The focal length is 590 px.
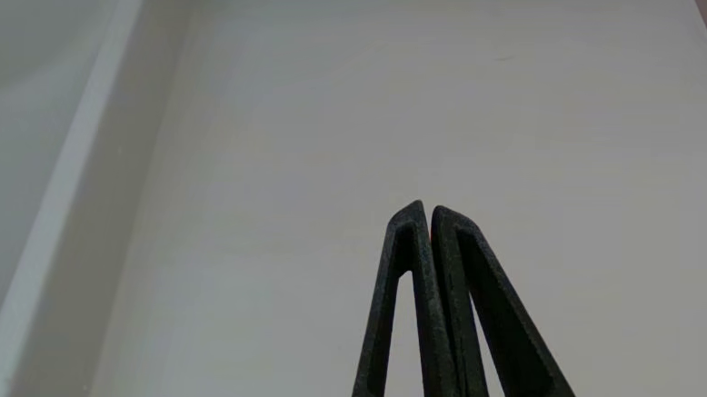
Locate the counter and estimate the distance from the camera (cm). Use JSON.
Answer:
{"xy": [444, 101], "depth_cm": 39.6}

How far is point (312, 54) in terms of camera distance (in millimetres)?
428

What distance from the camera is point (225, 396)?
28.0 centimetres

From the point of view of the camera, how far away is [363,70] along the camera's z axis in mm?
416

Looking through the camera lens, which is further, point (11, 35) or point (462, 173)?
point (11, 35)

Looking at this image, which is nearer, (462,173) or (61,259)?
(61,259)

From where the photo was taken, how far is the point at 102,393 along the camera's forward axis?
0.933 feet

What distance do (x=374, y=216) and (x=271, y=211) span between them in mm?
61

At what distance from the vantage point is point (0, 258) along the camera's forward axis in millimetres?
374

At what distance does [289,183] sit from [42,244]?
0.141 metres

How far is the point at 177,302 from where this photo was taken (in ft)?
1.025

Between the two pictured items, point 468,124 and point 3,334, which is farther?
point 468,124

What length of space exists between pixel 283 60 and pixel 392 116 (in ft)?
0.305

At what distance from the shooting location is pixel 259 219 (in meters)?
0.344

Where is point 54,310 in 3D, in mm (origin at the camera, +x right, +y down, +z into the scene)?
(-128, 48, 254)

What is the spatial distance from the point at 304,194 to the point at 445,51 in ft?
0.521

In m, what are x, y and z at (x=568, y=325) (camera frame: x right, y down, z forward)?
(0.113, 0.067, 0.295)

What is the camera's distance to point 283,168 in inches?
14.41
